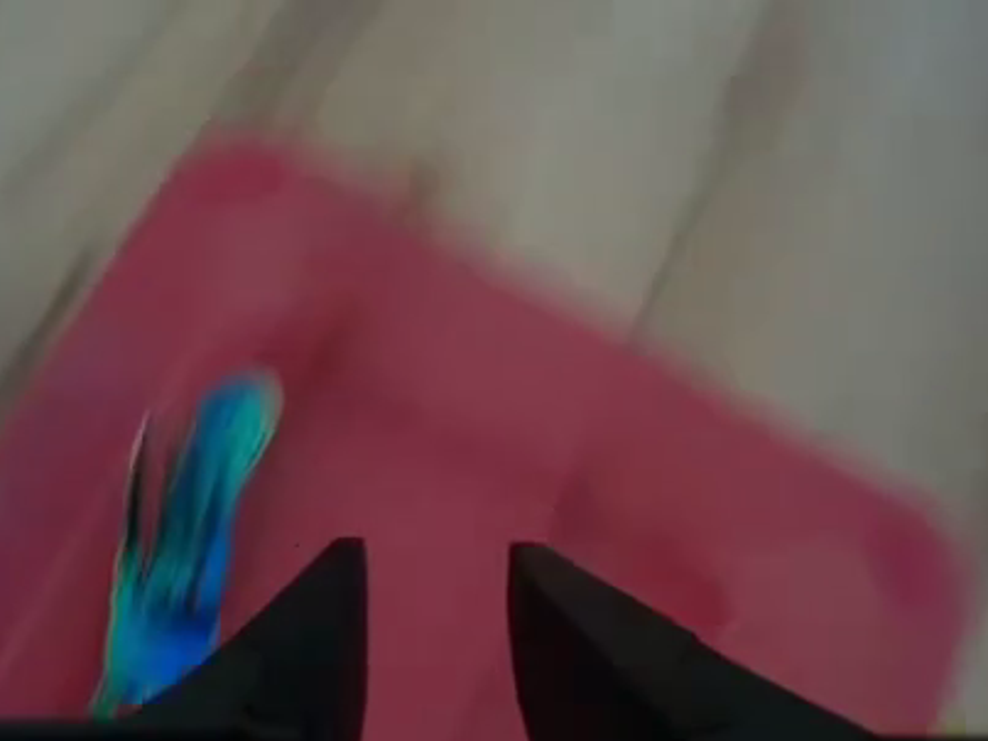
the blue-handled utensil @ <182, 543> lateral side relative to the gripper: left
the blue-handled utensil @ <182, 543> offset from the gripper tips along pointing direction (inches): 3
